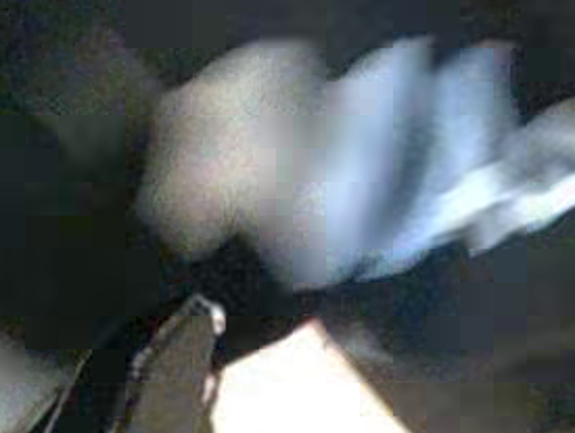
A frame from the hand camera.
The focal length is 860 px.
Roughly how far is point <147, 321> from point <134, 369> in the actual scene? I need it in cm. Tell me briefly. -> Straight-line distance, point <147, 321> to point <134, 369>: 1.2 cm.
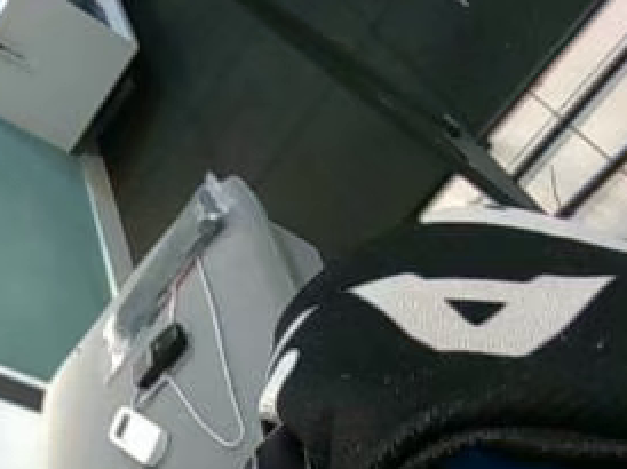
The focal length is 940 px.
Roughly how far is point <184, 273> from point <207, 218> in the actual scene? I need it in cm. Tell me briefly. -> Straight-line distance, point <184, 273> to point <207, 218>: 7.8 cm.
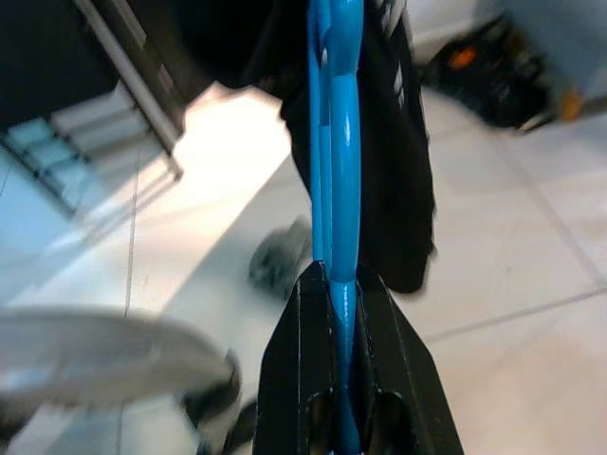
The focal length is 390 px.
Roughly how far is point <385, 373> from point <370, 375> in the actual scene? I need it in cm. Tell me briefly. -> Straight-line distance, point <385, 373> to point <370, 375>: 0.3 cm.
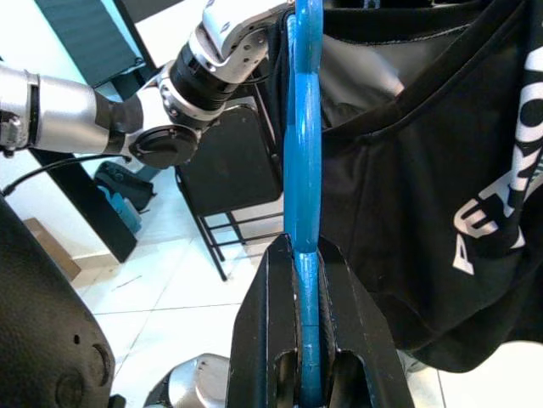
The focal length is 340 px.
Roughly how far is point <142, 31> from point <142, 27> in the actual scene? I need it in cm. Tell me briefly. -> Straight-line distance, point <142, 31> to point <142, 27>: 1.2 cm.
